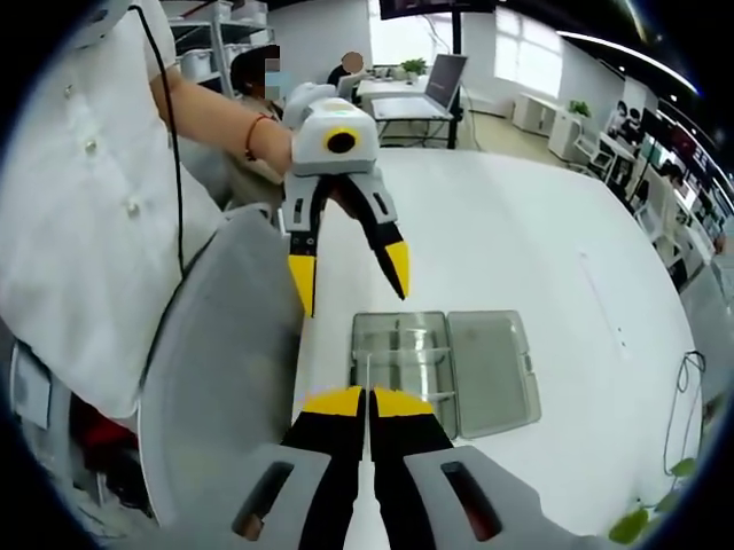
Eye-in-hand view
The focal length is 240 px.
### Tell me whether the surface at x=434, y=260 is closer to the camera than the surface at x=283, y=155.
No

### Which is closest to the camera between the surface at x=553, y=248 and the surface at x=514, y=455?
The surface at x=514, y=455

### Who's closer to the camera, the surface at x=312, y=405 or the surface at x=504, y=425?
The surface at x=312, y=405

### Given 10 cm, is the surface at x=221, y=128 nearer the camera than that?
No

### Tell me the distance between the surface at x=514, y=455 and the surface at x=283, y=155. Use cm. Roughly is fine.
Approximately 45 cm

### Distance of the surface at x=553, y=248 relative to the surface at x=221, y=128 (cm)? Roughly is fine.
Approximately 64 cm

